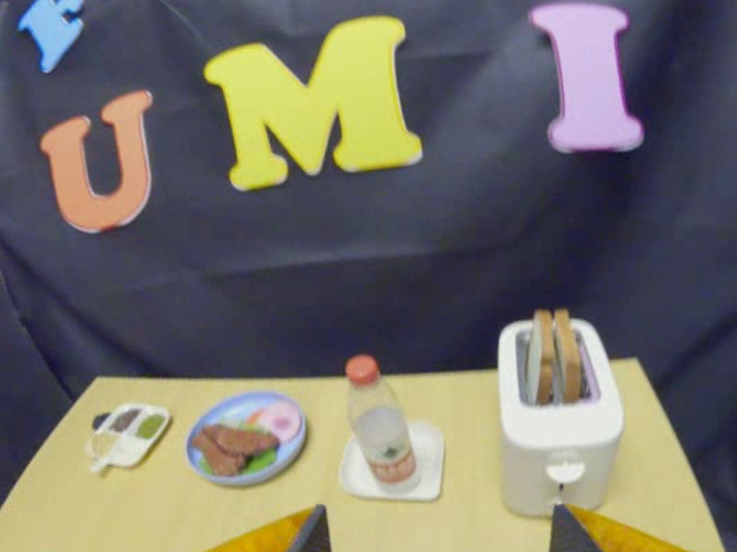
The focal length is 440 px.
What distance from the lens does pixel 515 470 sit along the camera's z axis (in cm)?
37.5

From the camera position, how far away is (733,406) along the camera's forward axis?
2.132 ft

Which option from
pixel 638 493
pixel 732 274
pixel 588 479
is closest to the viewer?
pixel 588 479

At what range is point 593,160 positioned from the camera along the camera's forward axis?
0.62 meters

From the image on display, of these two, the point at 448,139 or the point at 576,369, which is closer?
the point at 576,369

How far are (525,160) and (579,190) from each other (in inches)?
4.14

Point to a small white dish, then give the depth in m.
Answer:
(127, 435), 0.649 m

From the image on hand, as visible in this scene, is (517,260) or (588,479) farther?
(517,260)

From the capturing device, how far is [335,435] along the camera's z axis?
24.22 inches

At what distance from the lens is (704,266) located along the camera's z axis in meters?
0.62

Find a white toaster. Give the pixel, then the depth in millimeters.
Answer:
(559, 438), 341 millimeters

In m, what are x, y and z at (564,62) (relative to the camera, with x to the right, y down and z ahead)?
(0.276, -0.389, 0.558)

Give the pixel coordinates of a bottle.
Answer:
(382, 427)

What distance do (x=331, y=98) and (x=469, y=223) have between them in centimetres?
32.2

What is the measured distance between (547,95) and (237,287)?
0.65 meters

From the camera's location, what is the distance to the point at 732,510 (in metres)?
0.58

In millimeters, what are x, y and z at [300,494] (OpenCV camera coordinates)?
(-101, 322, 512)

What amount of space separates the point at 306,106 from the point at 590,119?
0.44m

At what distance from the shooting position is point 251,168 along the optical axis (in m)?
0.71

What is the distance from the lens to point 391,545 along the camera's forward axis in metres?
0.41
